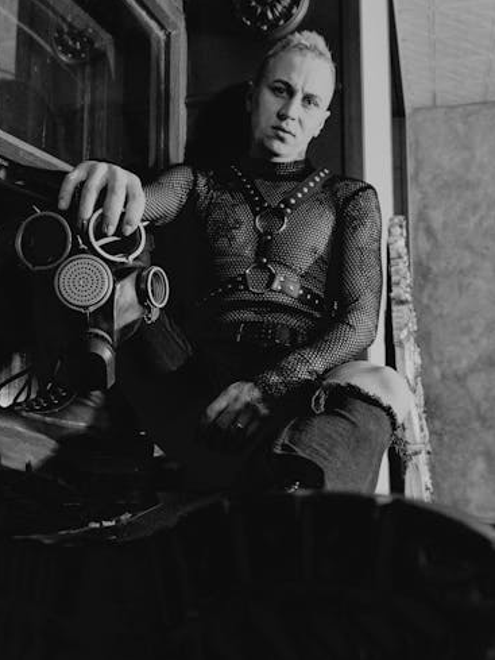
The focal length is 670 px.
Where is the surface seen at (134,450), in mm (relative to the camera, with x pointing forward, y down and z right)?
(1050, 191, -181)

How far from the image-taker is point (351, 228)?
4.01 feet

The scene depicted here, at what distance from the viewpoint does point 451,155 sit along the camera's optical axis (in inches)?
179

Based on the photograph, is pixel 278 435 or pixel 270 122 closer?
pixel 278 435

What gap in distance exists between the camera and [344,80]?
186 cm

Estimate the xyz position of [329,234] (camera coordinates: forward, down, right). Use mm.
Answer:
(1236, -175, 151)

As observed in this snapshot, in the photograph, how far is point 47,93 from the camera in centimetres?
149

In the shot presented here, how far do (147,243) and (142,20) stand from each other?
1.10m

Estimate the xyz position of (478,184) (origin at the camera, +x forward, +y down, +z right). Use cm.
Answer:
(447, -96, 152)

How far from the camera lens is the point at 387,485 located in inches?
84.1

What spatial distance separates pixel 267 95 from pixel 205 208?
268mm

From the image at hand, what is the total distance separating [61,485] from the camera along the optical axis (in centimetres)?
78

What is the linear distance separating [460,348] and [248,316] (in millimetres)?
3477

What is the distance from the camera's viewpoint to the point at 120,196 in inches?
37.4

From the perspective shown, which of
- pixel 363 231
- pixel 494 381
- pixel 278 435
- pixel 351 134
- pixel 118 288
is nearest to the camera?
pixel 278 435

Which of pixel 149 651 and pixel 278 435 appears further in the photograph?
pixel 278 435

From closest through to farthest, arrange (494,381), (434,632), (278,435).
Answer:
(434,632) < (278,435) < (494,381)

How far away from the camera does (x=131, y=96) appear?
6.20ft

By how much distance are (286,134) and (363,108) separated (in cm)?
64

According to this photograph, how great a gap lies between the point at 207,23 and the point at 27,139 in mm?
909

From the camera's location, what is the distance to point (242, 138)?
1.73m

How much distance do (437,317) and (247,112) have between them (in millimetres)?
2988

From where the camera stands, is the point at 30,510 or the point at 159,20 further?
the point at 159,20
